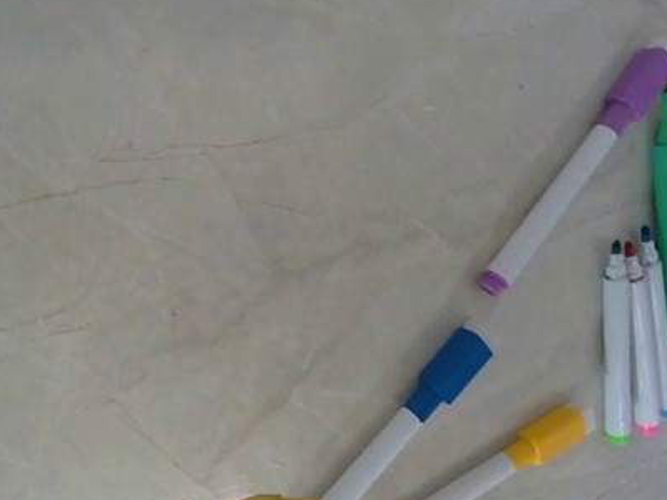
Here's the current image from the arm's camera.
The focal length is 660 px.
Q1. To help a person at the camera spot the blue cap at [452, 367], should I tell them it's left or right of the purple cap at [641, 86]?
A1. left

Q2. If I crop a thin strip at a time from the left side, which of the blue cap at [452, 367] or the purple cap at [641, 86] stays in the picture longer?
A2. the purple cap

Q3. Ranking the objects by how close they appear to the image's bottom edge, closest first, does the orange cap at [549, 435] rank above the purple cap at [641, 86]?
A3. yes

